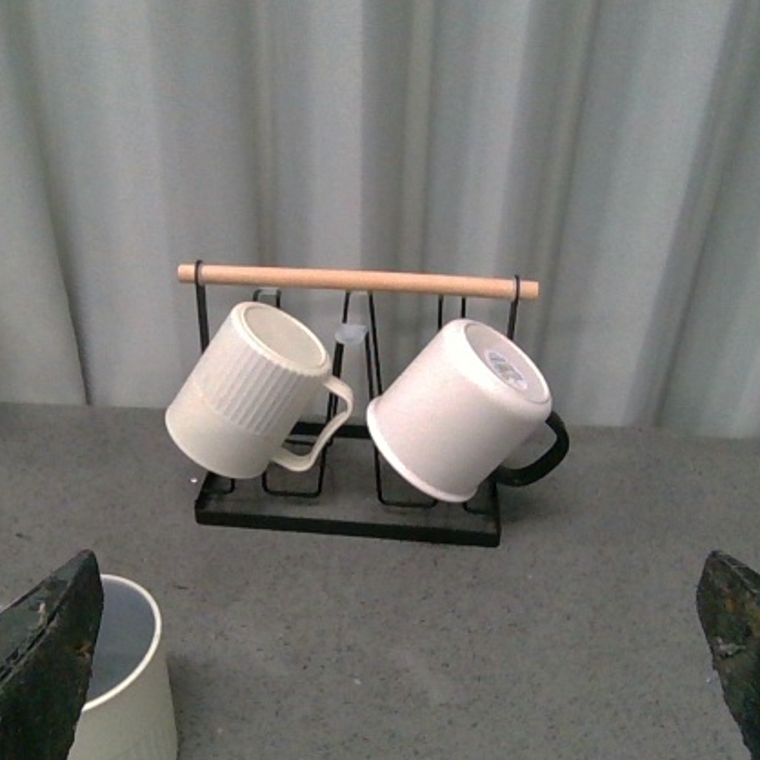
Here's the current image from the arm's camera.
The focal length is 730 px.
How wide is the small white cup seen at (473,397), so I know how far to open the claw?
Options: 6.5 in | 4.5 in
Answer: 4.5 in
